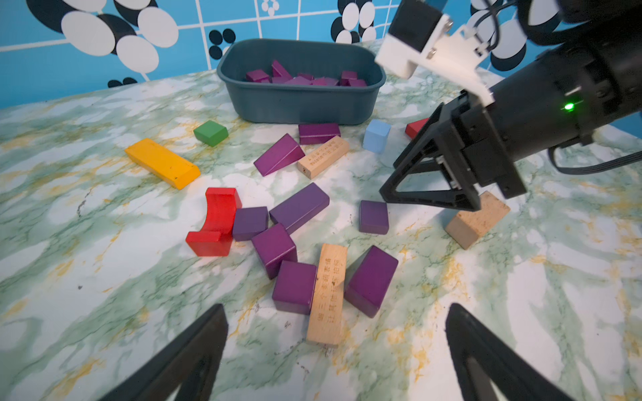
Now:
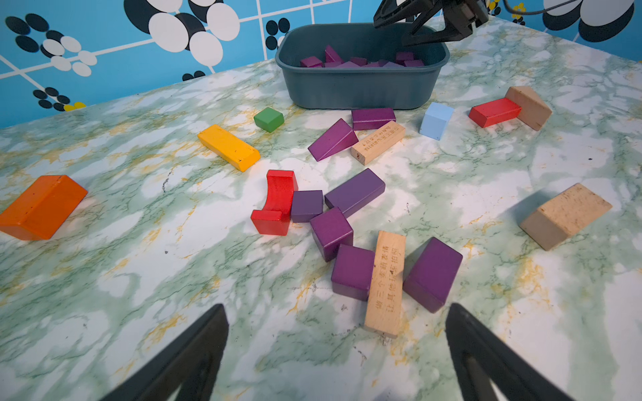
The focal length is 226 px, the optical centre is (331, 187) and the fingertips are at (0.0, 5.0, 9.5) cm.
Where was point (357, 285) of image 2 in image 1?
[299, 301]
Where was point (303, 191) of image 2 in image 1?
[247, 208]
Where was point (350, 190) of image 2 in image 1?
[295, 204]
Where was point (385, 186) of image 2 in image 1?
[329, 200]
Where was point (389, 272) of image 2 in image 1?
[330, 283]
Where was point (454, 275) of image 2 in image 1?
[390, 279]
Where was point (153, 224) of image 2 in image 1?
[63, 255]
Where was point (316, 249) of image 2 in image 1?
[260, 267]
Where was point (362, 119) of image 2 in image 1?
[309, 134]
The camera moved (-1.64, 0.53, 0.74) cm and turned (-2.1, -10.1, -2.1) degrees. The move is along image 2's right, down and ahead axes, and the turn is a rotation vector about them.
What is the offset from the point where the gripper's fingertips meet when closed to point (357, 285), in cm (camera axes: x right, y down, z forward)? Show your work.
In image 1: (299, 301)
Lens distortion: small
Without the rotation = (299, 301) rotated by (2.1, 10.1, 2.1) degrees = (335, 289)
Shift in x = 335 - 357 = -22 px
Pixels from centre = 335 - 331 = 4 px
Depth = (focal length · move right - pixels from centre · move ahead) / shift = (226 · (-1.64) - 4 · 0.74) / (-22) = (-370.64 - 2.96) / (-22) = -373.6 / (-22) = 17.0 cm
Right of the camera ≈ 2.0 cm
Down from the camera ≈ 6.9 cm
From the fingertips = (right, down, depth) - fingertips = (2.0, 6.9, 17.0) - (0.0, 5.0, 9.5) = (2.0, 1.9, 7.5) cm
Between the fingers? no
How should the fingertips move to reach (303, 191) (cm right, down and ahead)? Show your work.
In image 1: (247, 208)
Lens distortion: small, but non-square pixels can throw off triangulation
Depth by eye ≈ 23.9 cm
Right of the camera = (x - centre x) · depth / focal length = (303 - 331) · 23.9 / 226 = -3.0 cm
Down from the camera = (y - centre y) · depth / focal length = (191 - 187) · 23.9 / 226 = 0.4 cm
From the fingertips = (right, down, depth) - fingertips = (-3.0, 0.4, 23.9) - (0.0, 5.0, 9.5) = (-3.0, -4.6, 14.4) cm
Between the fingers? no
